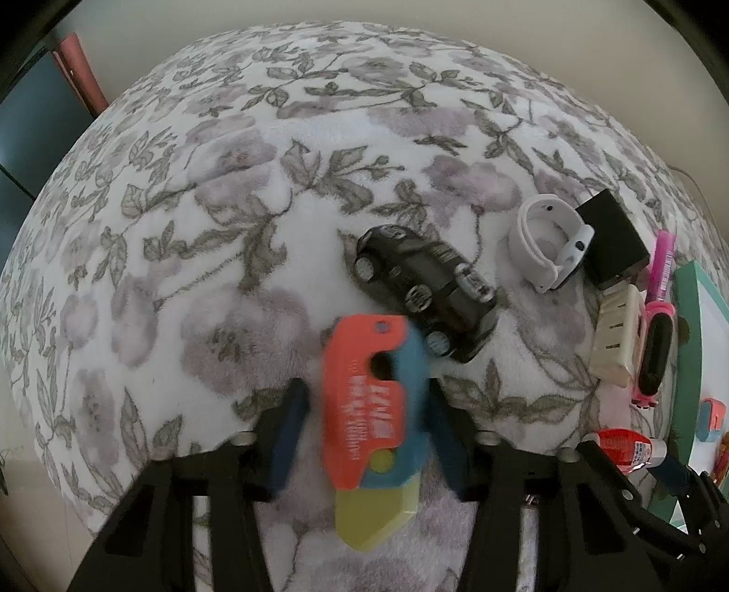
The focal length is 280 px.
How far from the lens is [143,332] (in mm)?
130

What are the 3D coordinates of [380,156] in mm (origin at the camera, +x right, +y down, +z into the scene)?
(10, -92, 170)

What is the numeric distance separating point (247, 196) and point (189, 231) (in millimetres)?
44

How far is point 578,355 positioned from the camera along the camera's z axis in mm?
127

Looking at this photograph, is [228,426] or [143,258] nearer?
[228,426]

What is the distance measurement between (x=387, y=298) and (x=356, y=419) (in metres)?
0.06

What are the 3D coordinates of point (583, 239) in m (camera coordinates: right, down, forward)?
(0.116, -0.032, 0.115)

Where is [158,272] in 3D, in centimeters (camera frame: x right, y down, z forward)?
(-12.9, -1.7, 14.3)

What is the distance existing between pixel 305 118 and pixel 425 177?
0.10 metres

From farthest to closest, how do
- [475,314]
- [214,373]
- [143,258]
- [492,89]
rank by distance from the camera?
[492,89]
[143,258]
[214,373]
[475,314]

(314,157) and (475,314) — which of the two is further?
(314,157)

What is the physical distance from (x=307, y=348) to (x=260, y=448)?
2.54 inches

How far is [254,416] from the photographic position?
117mm

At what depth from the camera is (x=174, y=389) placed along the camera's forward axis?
12.0 cm

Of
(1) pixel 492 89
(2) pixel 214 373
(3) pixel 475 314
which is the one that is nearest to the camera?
(3) pixel 475 314

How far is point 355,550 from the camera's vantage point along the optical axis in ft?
0.31

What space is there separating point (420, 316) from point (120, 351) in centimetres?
17.8

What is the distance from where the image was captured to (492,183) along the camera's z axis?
165 millimetres

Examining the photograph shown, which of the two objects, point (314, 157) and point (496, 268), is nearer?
point (496, 268)

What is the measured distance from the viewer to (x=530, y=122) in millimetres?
181

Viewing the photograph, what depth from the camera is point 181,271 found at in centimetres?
14.3

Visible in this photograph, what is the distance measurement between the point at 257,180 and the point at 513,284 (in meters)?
0.17

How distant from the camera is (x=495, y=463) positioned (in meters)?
0.06
